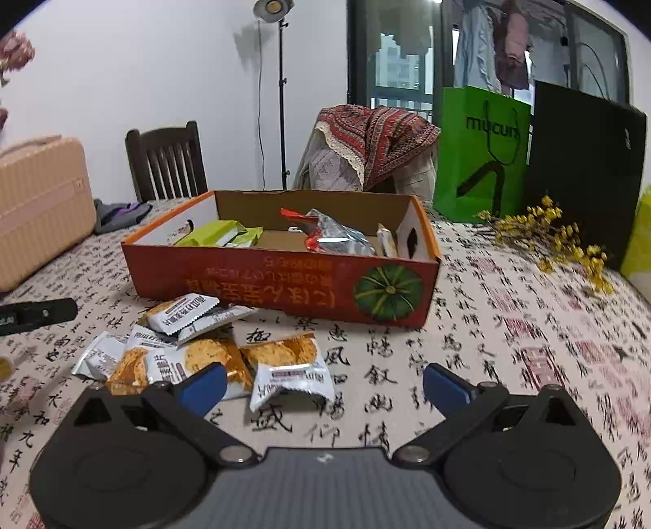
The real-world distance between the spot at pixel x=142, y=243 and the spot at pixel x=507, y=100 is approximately 0.642 m.
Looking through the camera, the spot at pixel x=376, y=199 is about 0.427 m away.
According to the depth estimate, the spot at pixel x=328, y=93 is 1.556 m from the camera.
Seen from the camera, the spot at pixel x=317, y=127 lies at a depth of 1.083 m.
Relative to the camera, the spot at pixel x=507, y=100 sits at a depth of 0.404 m.
